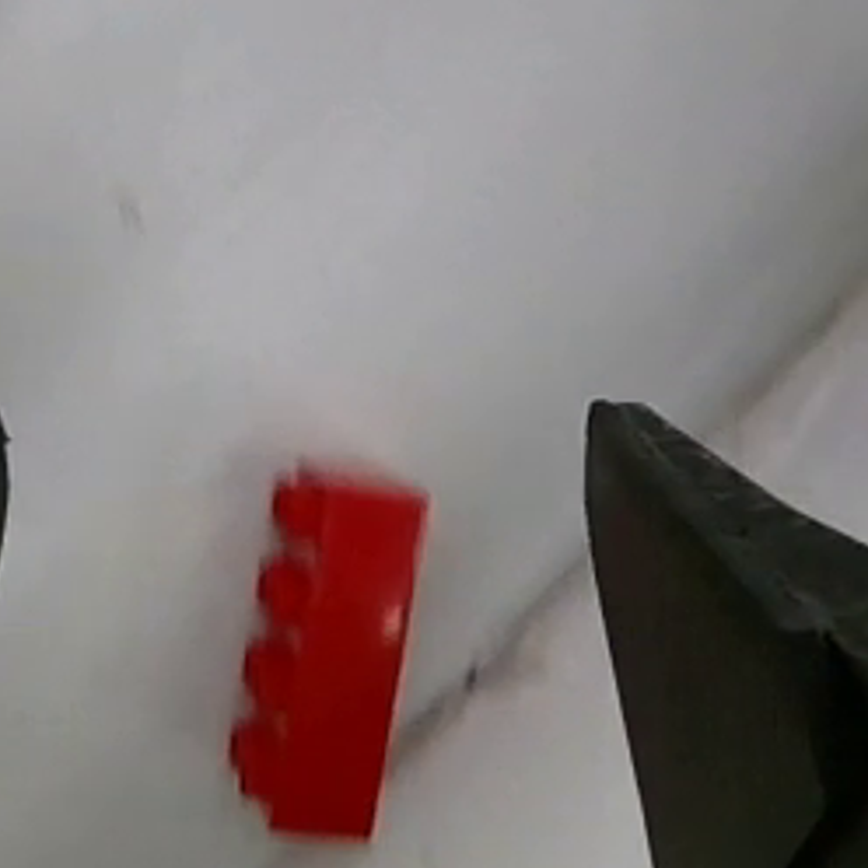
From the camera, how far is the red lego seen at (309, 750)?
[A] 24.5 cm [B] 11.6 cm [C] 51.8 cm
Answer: [A]
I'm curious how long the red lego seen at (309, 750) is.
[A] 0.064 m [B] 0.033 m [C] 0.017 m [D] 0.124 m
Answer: [A]
